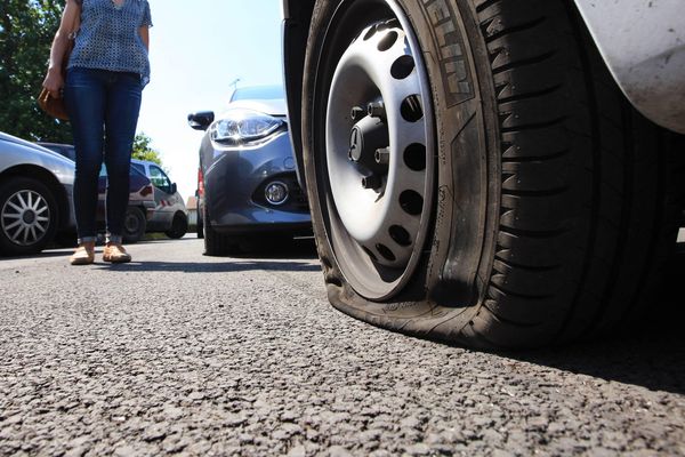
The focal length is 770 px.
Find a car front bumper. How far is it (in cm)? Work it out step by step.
Location: (249, 185)
Edge pixels: (204, 170), (308, 209)
Span in the image = sqrt((308 - 204)**2 + (209 - 170)**2) = 111 px
Real span ~ 66.8 cm
Distance from the camera = focal length * real span / span in the image = 770 * 66.8 / 111 = 463.4 cm
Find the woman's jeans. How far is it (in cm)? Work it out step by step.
Location: (101, 141)
Edge pixels: (103, 70), (107, 239)
Span in the image = sqrt((107 - 103)**2 + (239 - 70)**2) = 169 px
Real span ~ 104.1 cm
Distance from the camera = focal length * real span / span in the image = 770 * 104.1 / 169 = 474.3 cm
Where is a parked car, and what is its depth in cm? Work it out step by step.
Location: (248, 173)
Edge pixels: (247, 87), (249, 238)
Span in the image = sqrt((249 - 247)**2 + (238 - 87)**2) = 151 px
Real span ~ 91.4 cm
Distance from the camera = focal length * real span / span in the image = 770 * 91.4 / 151 = 466.1 cm
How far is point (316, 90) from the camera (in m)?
3.099
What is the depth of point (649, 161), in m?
2.301
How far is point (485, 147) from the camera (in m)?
2.376
